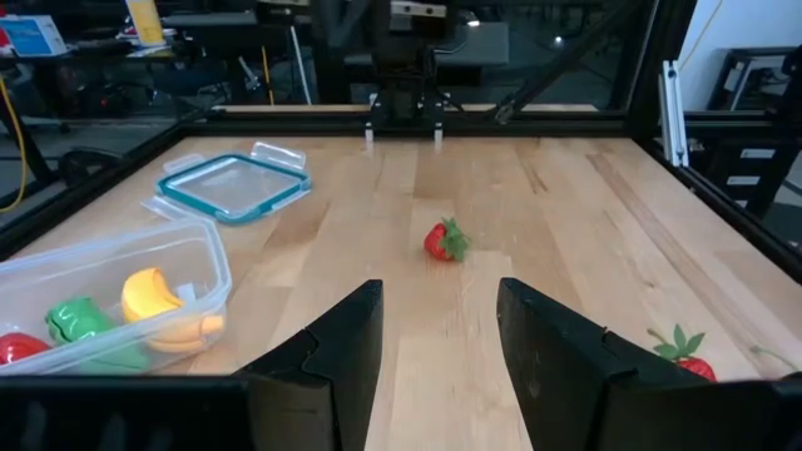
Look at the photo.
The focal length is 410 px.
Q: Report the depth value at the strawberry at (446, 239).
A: 35.7 cm
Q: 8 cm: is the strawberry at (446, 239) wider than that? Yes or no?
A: no
